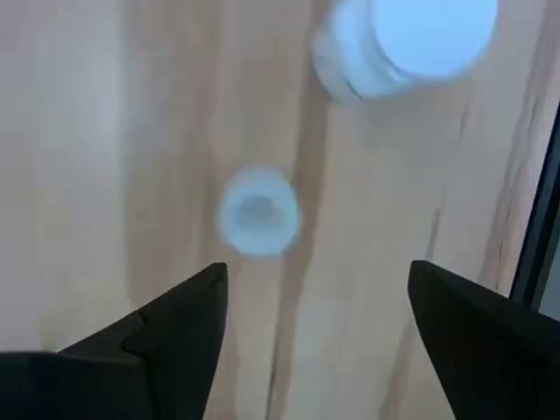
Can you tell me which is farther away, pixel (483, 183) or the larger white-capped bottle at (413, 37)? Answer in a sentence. It's pixel (483, 183).
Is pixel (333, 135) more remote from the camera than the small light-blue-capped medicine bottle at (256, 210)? yep
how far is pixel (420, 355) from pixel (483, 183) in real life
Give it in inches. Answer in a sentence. The distance is about 4.4 in.
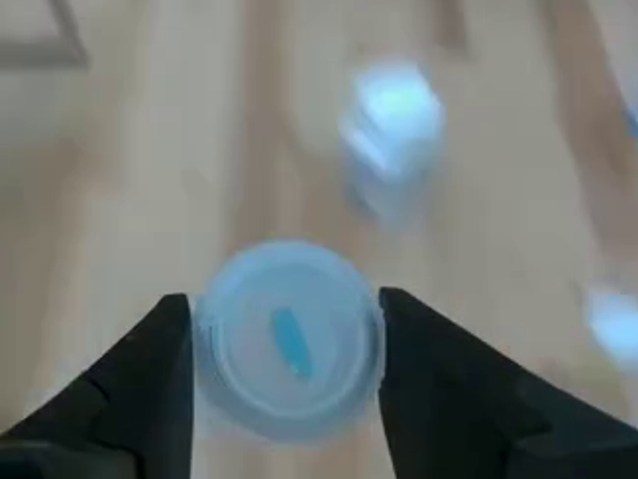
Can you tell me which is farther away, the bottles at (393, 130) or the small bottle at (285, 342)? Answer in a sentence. It's the bottles.
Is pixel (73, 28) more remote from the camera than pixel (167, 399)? yep
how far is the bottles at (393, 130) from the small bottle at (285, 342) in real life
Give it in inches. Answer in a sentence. The distance is about 9.7 in.
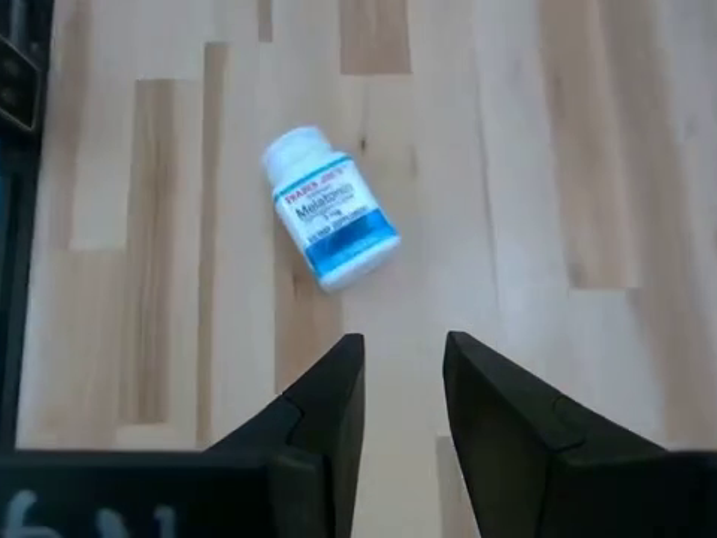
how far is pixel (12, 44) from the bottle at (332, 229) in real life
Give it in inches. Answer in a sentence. The distance is about 8.9 in.
